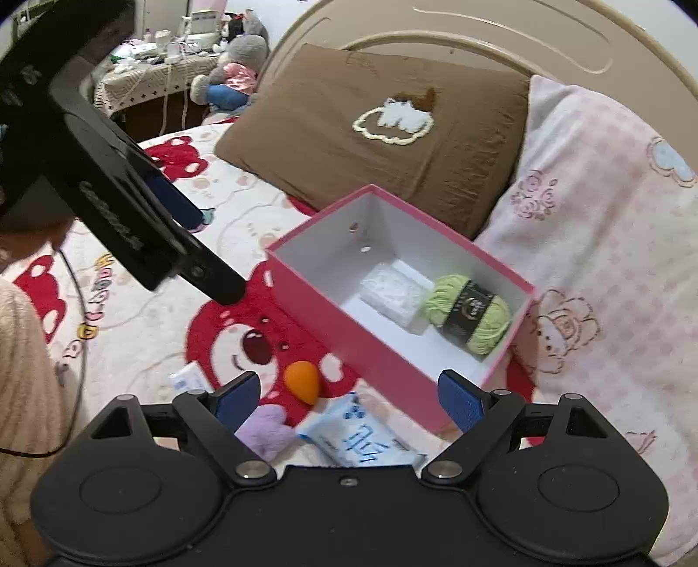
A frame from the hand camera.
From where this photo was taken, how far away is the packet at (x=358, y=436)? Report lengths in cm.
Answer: The camera is 34 cm from the packet at (x=358, y=436).
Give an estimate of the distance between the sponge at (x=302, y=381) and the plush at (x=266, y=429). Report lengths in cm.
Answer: They're about 7 cm apart.
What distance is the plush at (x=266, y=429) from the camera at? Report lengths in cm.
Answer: Estimated at 32 cm.
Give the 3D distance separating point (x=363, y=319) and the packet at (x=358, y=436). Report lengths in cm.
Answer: Just about 16 cm.
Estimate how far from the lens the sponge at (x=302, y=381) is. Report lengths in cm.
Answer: About 35 cm from the camera.
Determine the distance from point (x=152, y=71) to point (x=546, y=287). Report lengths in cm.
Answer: The distance is about 139 cm.
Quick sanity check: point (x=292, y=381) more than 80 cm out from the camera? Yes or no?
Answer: No
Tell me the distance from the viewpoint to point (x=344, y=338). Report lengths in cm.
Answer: Point (x=344, y=338) sits about 35 cm away.
